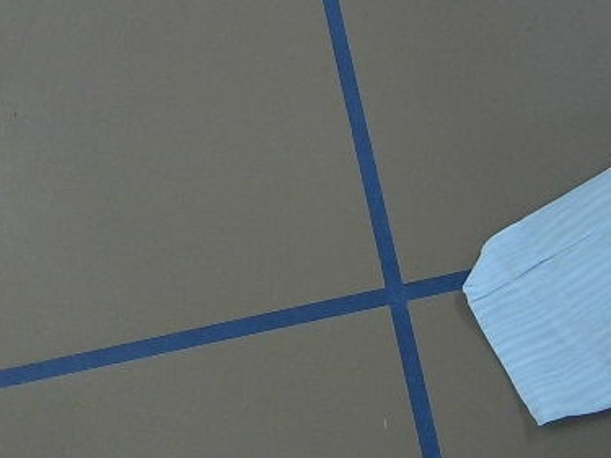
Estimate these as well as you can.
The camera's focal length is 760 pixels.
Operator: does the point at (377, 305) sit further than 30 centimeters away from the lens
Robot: yep
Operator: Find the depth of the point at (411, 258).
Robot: 44.0 centimeters
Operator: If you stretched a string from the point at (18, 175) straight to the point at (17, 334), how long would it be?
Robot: 9.7 centimeters
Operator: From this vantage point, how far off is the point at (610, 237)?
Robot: 42.6 centimeters
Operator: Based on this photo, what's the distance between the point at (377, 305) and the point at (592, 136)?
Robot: 16.3 centimeters
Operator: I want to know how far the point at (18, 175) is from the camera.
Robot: 47.8 centimeters
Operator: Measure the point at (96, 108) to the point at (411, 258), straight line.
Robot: 21.8 centimeters
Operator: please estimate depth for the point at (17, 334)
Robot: 46.0 centimeters
